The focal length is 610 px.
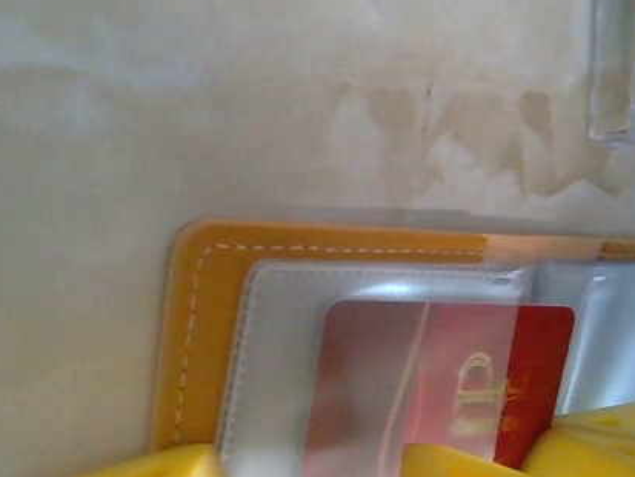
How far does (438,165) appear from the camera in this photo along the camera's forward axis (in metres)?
0.106

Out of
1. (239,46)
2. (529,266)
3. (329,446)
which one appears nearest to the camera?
(239,46)

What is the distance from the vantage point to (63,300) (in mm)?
74

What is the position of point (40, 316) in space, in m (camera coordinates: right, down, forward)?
(-0.034, 0.010, 0.073)

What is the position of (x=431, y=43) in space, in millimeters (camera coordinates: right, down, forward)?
(18, -31, 97)

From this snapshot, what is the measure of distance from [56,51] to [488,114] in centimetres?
7.3

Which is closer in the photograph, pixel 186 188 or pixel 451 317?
pixel 186 188

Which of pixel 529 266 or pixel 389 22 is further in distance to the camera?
pixel 529 266

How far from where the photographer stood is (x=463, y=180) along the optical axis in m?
0.111

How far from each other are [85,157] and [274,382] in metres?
0.044

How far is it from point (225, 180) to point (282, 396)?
1.41 inches

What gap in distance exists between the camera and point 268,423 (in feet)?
0.313

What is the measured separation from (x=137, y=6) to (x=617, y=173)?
0.375ft

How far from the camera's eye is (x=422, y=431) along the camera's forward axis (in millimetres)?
109

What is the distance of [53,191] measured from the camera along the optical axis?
0.230 ft

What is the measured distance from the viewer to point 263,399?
0.308 ft

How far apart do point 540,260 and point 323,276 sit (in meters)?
0.056

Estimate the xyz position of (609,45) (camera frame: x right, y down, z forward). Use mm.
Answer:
(58, -38, 122)

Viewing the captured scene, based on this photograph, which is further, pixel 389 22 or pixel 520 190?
pixel 520 190

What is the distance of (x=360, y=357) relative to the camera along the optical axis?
10.1 cm

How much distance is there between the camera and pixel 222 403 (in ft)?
0.297

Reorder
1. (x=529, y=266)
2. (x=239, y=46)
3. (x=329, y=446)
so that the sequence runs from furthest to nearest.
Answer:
(x=529, y=266)
(x=329, y=446)
(x=239, y=46)

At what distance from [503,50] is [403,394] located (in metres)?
0.063
